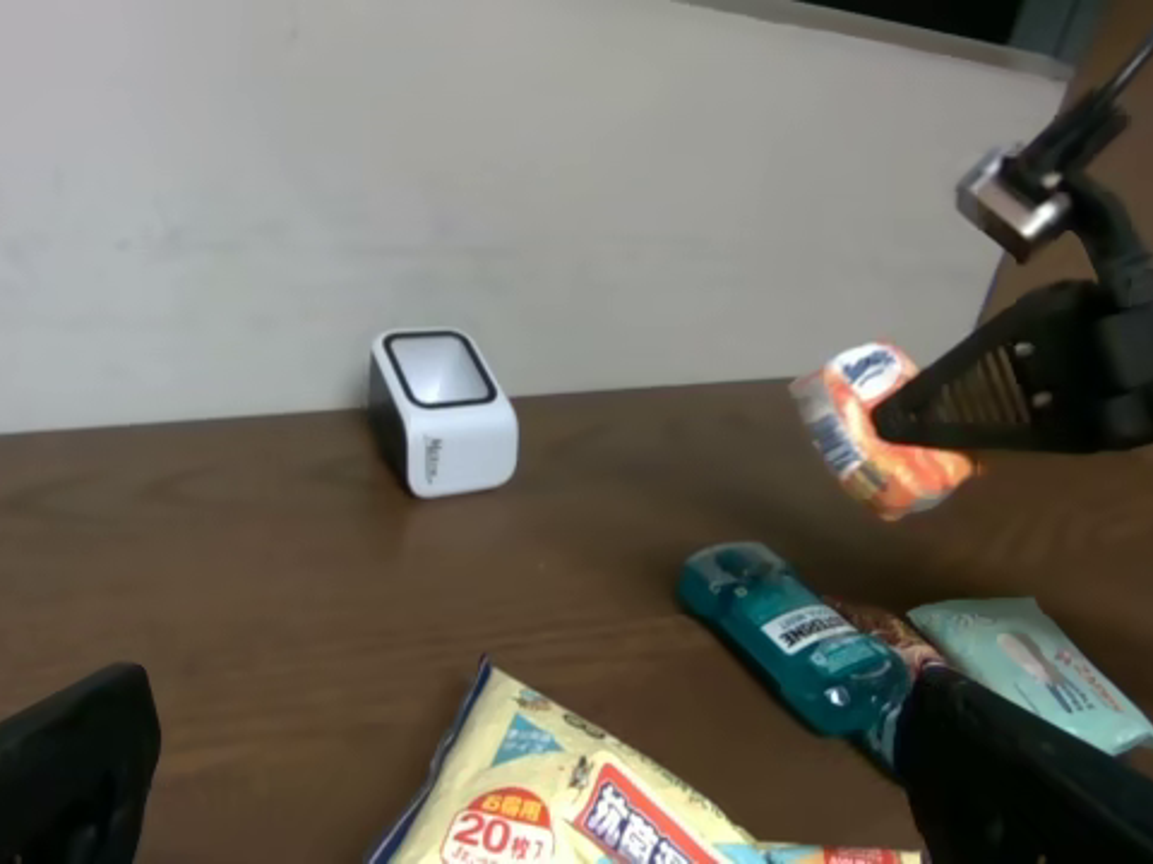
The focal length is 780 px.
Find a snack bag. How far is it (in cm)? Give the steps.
Location: (897, 478)
Edges: (836, 356), (924, 508)
Span in the image = sqrt((924 - 836)**2 + (508 - 356)**2) = 176 px
Physical span ~ 7.5 cm
Depth = focal length * physical span / span in the image = 780 * 7.5 / 176 = 33.2 cm
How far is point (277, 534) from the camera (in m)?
0.508
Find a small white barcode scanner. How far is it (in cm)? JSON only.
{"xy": [438, 406], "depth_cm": 56.4}
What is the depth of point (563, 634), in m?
0.461
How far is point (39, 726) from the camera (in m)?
0.076
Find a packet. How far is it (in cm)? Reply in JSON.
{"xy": [1000, 639], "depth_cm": 45.8}
